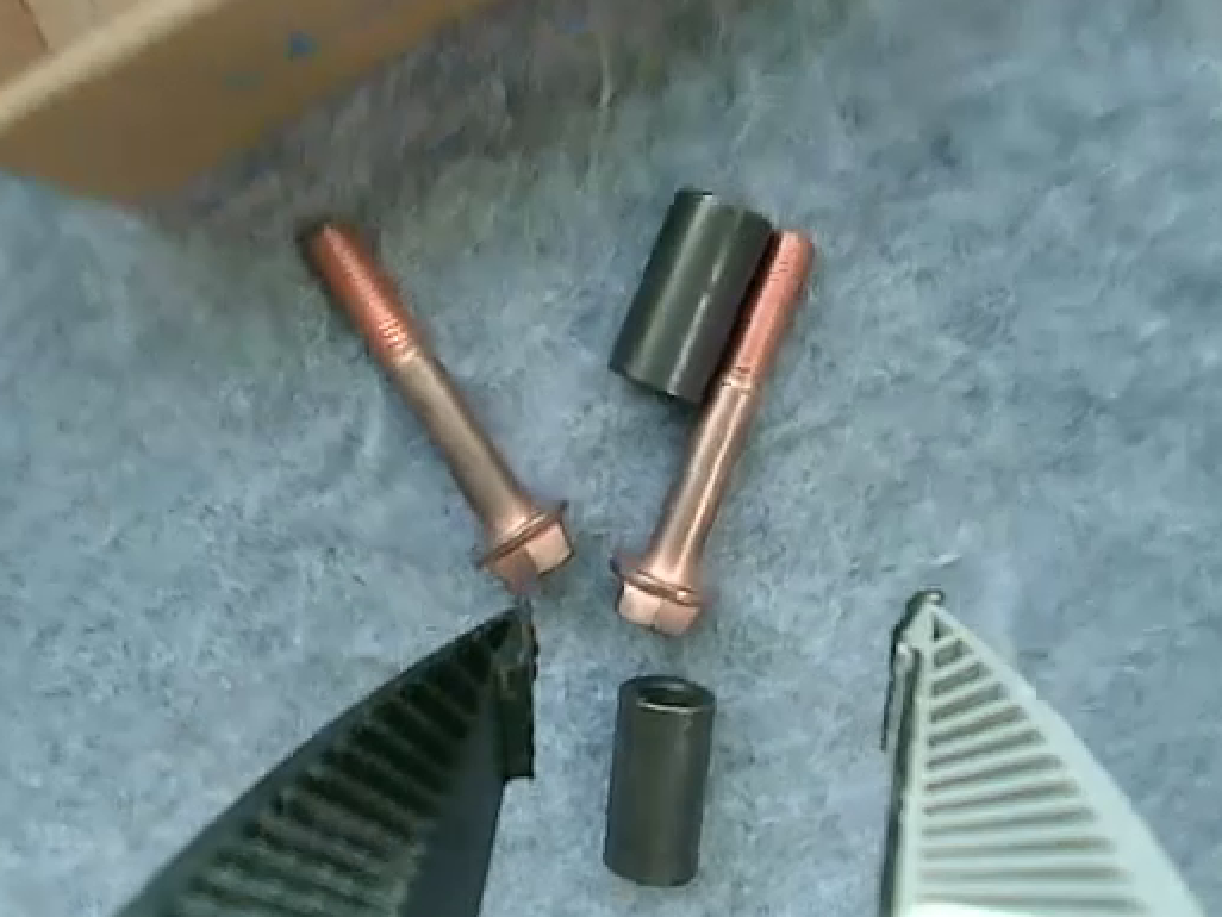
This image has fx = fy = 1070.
the loose sleeve at [663, 780] span across:
0.7in
the loose sleeve at [663, 780] distance to camera:
7.4in
